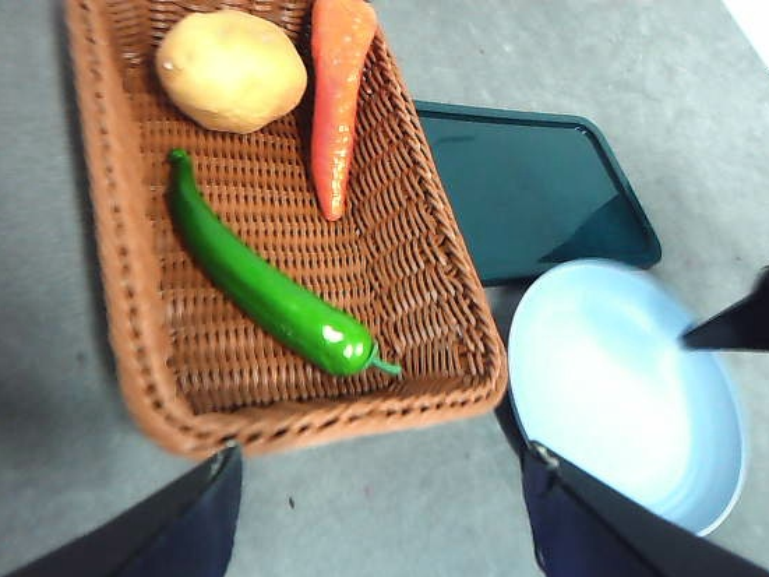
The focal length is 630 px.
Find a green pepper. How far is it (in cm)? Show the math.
Pixel: (320, 331)
Edge pixels: (169, 187), (358, 371)
Apparent span = √((358 - 169)² + (371 - 187)²) = 264 px
Real span ≈ 14.5 cm
Distance = focal length × real span / apparent span = 630 × 14.5 / 264 = 34.6 cm
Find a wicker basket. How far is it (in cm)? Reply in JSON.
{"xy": [208, 383], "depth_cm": 31.2}
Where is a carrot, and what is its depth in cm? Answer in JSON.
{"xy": [344, 24], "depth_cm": 38.8}
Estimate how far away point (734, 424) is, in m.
0.48
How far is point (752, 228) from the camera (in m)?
0.68
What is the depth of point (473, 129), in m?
0.52
